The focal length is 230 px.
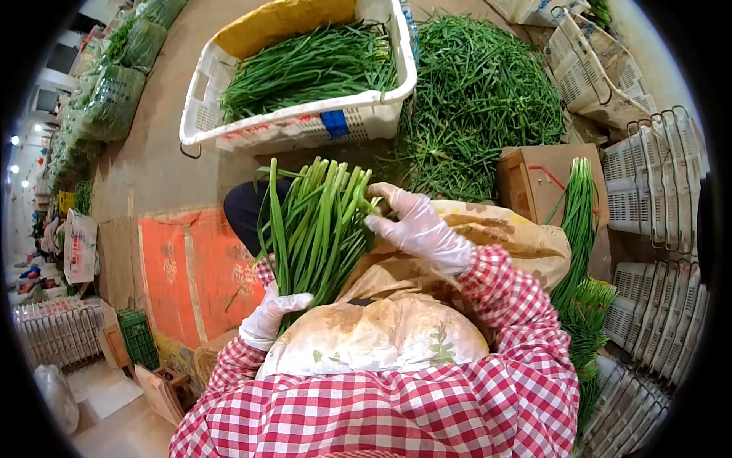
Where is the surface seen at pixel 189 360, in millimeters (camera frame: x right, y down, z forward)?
(-990, 753, 934)

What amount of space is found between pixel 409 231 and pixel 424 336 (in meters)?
0.119

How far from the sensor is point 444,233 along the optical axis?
0.841ft

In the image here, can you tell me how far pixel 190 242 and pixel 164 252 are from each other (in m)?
0.266

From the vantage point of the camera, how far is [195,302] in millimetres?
913

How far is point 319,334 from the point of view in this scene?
222 millimetres

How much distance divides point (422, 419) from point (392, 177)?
73.9 cm

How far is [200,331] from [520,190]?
1470 mm

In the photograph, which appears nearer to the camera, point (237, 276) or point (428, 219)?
point (428, 219)

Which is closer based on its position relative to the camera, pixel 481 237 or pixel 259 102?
pixel 481 237

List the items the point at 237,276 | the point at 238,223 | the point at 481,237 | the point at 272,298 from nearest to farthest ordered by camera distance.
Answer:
the point at 272,298 → the point at 481,237 → the point at 238,223 → the point at 237,276

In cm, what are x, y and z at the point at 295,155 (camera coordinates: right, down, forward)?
(-28.1, -33.2, 96.4)

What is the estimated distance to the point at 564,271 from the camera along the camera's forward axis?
314 millimetres

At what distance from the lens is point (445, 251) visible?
0.250m

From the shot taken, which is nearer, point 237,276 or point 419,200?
point 419,200

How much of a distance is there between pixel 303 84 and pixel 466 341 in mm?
747

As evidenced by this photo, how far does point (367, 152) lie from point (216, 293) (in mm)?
874

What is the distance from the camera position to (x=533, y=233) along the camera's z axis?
0.320m

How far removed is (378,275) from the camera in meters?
0.324

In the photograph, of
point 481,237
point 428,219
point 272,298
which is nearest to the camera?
point 428,219

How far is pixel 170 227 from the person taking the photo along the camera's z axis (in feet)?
3.094

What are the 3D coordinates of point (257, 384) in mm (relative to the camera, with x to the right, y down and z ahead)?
(-91, 136, 161)

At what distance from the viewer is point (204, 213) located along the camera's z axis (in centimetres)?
88.8
